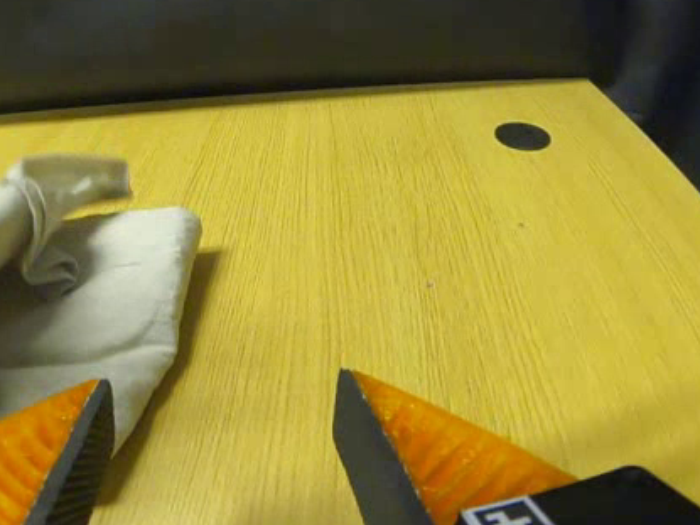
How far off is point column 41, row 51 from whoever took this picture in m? 0.506m
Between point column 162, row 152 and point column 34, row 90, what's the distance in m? 0.217m
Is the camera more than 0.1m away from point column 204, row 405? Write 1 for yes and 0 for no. 1
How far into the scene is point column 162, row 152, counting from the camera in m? 0.534m
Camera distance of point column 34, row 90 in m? 0.553m
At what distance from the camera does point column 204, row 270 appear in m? 0.398m
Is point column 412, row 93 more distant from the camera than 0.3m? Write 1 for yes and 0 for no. 1
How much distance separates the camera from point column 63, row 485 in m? 0.096m
